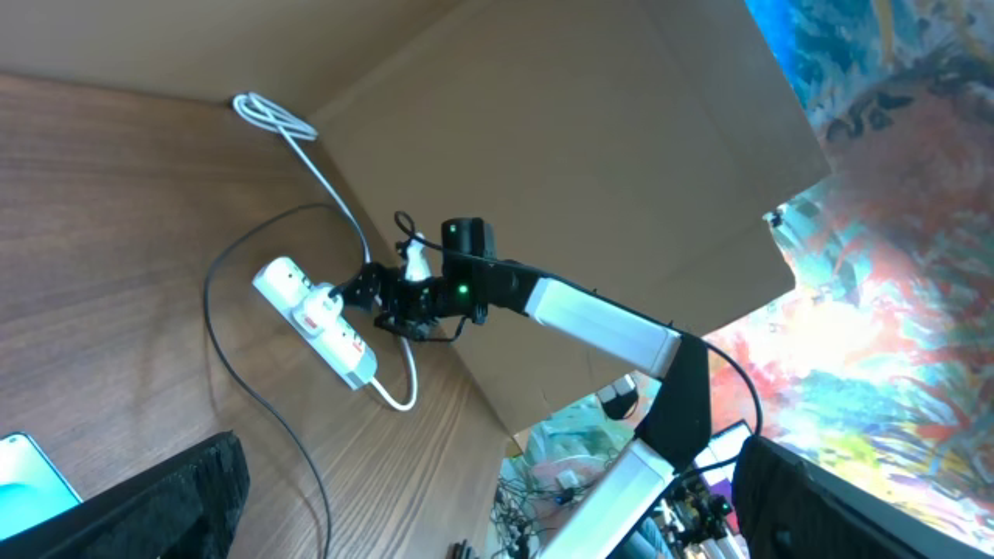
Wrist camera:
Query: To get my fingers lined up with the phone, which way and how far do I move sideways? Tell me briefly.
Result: Approximately 0.302 meters to the left.
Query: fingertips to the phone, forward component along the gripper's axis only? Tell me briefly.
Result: Still 0.161 meters.
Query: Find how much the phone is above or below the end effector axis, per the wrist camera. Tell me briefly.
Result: 0.200 meters down relative to the gripper axis.
